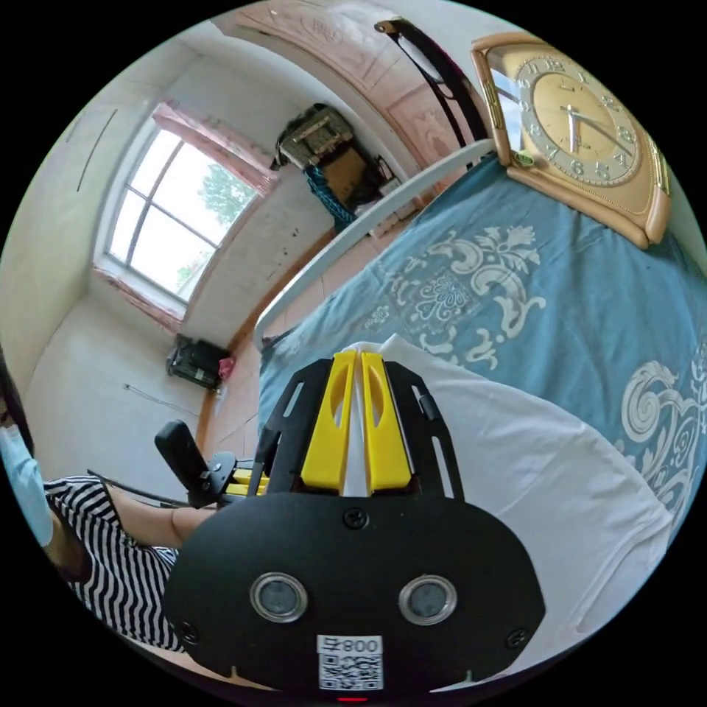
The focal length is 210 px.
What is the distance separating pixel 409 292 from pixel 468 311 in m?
0.125

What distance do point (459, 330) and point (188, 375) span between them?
4.290 meters

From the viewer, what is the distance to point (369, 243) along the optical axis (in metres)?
1.768

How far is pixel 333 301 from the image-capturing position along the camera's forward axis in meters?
0.509

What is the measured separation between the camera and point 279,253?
239.7 centimetres

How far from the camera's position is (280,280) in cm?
271.0

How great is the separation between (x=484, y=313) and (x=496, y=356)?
6.7 cm

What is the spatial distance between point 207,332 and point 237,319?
2.299ft

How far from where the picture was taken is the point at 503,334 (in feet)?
0.723

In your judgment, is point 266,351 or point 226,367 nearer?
point 266,351

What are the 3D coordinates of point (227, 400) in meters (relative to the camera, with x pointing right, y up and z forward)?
(-1.919, -0.602, 2.686)

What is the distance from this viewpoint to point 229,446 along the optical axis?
2115 millimetres

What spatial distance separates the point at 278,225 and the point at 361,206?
1.245 metres

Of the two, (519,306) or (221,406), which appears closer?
(519,306)

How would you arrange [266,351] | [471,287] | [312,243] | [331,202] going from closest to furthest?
[471,287] → [266,351] → [331,202] → [312,243]

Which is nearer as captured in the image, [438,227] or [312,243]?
[438,227]

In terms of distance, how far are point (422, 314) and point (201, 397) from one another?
434.2cm

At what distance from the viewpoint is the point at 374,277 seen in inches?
17.40

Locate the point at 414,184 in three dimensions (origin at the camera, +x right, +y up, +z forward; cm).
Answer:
(12.7, 37.9, 34.1)

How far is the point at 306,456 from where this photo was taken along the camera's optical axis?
6.5cm

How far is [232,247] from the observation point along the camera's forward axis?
84.70 inches

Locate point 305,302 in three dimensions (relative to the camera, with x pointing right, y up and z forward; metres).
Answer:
(-0.537, 0.606, 2.090)

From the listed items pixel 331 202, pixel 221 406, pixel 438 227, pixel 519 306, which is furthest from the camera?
pixel 221 406
